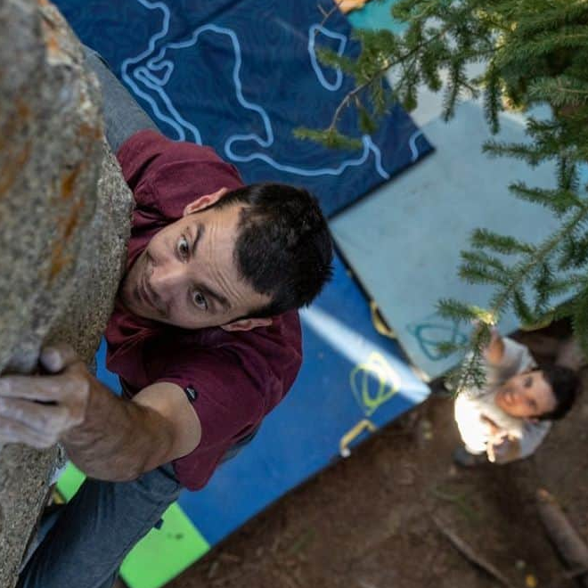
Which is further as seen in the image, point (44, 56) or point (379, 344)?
point (379, 344)

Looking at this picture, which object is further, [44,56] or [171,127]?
[171,127]

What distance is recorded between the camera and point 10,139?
1.23m

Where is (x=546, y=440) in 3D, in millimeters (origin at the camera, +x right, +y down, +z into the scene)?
(1617, 938, 5575)

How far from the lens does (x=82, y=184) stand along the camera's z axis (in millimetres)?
1454

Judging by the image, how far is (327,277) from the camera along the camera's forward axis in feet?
7.54

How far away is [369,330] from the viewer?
5118 millimetres

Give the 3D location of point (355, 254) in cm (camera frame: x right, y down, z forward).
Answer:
(37, -23, 521)

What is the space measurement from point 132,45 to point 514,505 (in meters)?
3.53

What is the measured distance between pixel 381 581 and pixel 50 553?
3056 millimetres

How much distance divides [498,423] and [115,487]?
7.30 feet

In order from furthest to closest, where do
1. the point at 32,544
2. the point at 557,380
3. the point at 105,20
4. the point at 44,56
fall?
the point at 105,20
the point at 557,380
the point at 32,544
the point at 44,56

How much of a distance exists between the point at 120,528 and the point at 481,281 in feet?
4.12

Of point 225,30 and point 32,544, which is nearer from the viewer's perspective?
point 32,544

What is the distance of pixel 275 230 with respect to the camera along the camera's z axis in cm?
207

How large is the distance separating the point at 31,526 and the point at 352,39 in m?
3.78

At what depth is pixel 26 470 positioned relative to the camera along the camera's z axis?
5.86 feet

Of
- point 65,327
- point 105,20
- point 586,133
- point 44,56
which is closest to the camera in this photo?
point 44,56

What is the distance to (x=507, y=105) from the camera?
3366 millimetres

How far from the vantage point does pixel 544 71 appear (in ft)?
10.1

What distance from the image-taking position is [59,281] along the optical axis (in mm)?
1485

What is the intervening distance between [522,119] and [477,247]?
9.57ft

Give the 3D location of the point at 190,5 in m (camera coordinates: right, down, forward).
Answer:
(-0.58, -1.61, 5.05)
